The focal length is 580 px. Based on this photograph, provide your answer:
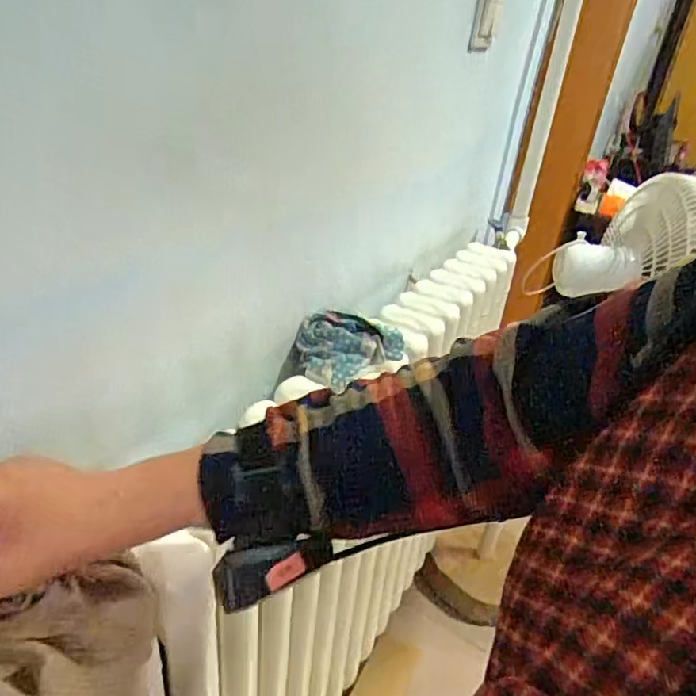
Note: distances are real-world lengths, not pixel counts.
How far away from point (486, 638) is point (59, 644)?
4.161ft

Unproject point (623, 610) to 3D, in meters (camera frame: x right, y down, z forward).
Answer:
(0.096, 0.092, 0.203)

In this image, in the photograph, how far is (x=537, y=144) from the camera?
1298 mm

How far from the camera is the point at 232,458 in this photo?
0.344 meters

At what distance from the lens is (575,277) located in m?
1.181

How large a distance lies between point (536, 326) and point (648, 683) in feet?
0.634

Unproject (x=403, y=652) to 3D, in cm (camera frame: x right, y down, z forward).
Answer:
(12.5, 68.9, 130.8)

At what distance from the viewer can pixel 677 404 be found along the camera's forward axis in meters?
0.234

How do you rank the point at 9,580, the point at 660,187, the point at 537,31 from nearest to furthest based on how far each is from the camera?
1. the point at 9,580
2. the point at 660,187
3. the point at 537,31

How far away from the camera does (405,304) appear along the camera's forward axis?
0.853m

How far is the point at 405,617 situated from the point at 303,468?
1.174m

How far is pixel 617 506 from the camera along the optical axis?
0.246 metres

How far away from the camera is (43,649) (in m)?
0.335

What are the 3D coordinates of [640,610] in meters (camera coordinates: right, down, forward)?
(0.100, 0.090, 0.197)

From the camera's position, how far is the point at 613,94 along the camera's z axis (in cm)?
235.8

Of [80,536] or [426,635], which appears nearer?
[80,536]

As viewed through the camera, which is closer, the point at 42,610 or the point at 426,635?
the point at 42,610

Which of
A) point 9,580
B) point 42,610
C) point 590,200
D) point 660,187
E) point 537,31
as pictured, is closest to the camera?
point 9,580

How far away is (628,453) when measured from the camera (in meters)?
0.248

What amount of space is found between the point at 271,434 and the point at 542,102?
3.898ft

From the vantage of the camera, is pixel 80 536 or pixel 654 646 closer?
pixel 654 646

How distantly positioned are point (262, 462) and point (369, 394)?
78mm

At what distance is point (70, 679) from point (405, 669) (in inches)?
43.81
